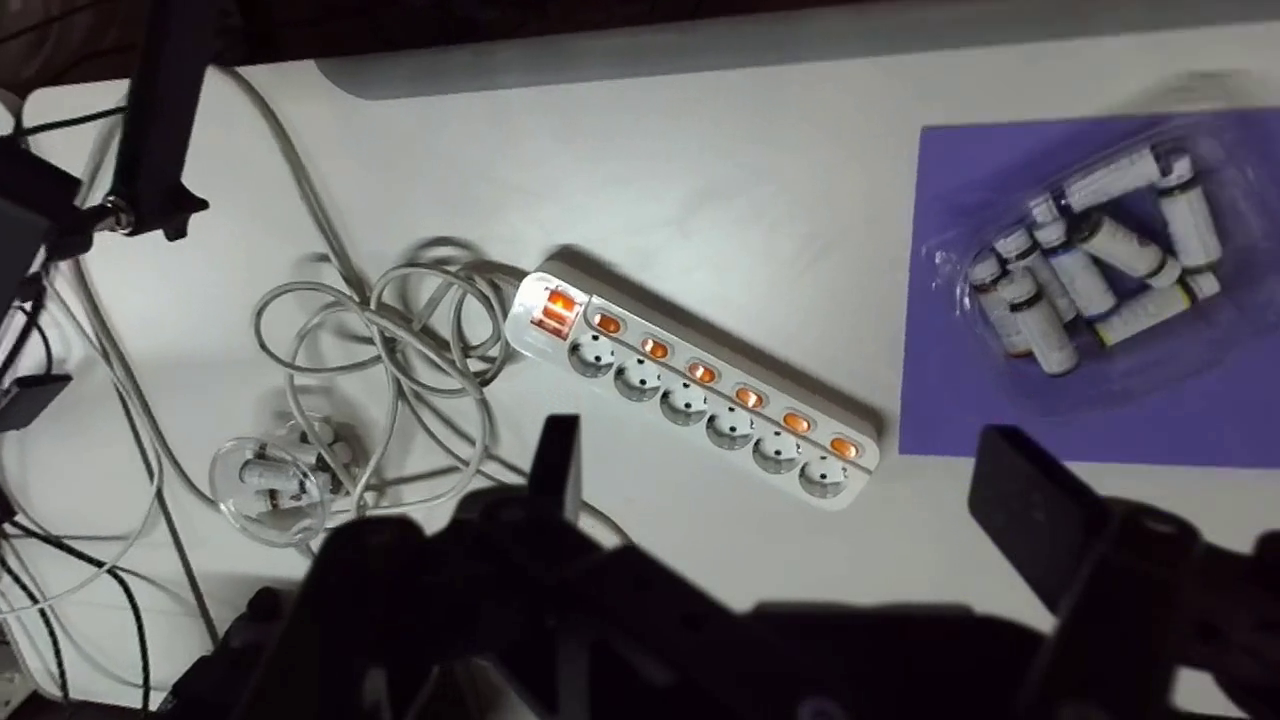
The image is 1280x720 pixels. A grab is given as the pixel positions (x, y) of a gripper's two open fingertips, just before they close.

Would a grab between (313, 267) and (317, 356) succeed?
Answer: No

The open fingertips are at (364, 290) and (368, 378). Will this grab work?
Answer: Yes

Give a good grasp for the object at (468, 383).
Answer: [[393, 380], [395, 286]]

